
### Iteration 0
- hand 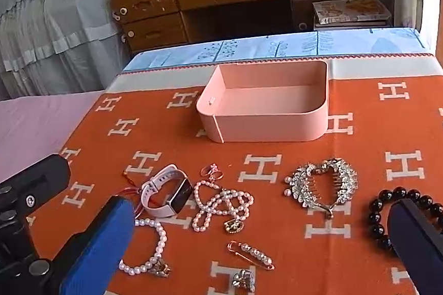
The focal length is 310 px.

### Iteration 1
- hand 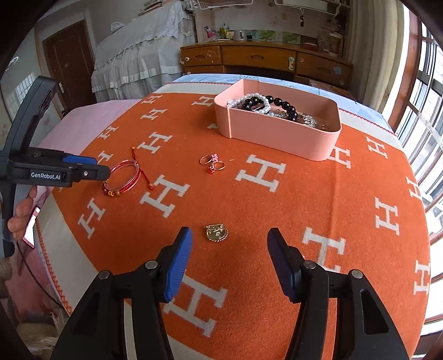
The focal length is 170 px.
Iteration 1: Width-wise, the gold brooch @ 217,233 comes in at 2.0cm.
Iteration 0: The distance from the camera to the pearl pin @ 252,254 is 28.2cm.
